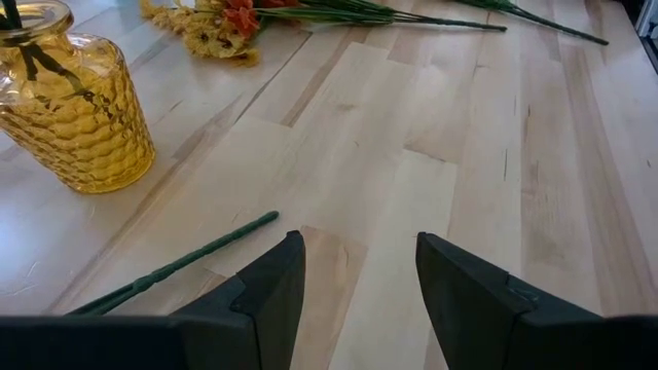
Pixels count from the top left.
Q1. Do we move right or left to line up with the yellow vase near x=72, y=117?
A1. left

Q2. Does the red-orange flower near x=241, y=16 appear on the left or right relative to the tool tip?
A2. left

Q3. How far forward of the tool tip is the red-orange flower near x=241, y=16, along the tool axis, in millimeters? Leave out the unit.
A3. 262

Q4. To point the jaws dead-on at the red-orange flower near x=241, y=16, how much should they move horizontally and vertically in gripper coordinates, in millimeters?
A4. 99 left / 102 up

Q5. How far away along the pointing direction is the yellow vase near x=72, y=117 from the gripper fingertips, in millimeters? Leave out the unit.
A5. 75

